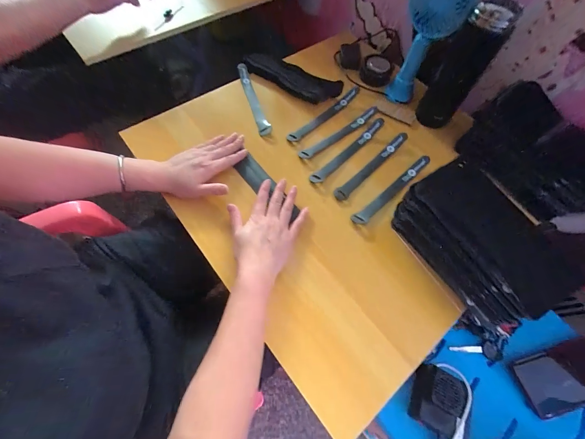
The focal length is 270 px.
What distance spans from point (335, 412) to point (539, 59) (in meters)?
0.699

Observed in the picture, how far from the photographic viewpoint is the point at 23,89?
0.780m

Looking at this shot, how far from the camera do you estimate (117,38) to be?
0.745 meters

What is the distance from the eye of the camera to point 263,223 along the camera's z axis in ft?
1.311

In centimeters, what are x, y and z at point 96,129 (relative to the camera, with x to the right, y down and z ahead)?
(-63.6, -29.3, 85.8)

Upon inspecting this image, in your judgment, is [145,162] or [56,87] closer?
[145,162]

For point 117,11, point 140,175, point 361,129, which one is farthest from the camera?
point 117,11

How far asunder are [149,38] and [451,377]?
104.7cm

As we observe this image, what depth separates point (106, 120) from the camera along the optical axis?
0.840 meters

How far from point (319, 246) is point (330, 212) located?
62 mm

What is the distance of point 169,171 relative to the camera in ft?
1.419

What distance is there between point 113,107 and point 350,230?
844 millimetres

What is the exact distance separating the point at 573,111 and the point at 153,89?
1.032 meters

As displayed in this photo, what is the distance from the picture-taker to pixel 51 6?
673 mm

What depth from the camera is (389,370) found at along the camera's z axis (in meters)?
0.344

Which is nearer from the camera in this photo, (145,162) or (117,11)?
(145,162)

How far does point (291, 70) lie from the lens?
0.603m

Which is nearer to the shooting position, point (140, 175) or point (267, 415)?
point (140, 175)

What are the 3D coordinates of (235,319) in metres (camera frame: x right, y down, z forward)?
(-0.071, 0.123, 0.326)

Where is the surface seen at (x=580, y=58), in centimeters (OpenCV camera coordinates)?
(50.0, -28.0, 46.1)

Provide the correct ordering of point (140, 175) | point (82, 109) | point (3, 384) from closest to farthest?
point (3, 384) → point (140, 175) → point (82, 109)

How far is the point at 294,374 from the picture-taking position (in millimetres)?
336

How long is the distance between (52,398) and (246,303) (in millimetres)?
184
